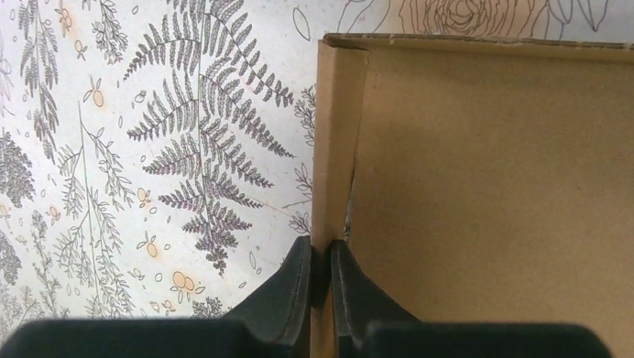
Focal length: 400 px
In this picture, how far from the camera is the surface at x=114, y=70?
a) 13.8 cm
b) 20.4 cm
b
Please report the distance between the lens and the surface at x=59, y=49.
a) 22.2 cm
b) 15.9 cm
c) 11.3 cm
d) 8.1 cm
a
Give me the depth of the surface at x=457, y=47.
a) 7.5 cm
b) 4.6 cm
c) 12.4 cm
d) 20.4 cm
c
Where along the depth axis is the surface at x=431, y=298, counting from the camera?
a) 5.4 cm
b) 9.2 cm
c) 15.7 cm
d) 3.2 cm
c
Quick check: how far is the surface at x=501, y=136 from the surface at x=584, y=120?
2.4 cm
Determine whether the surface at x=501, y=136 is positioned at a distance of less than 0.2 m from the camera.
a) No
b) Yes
b
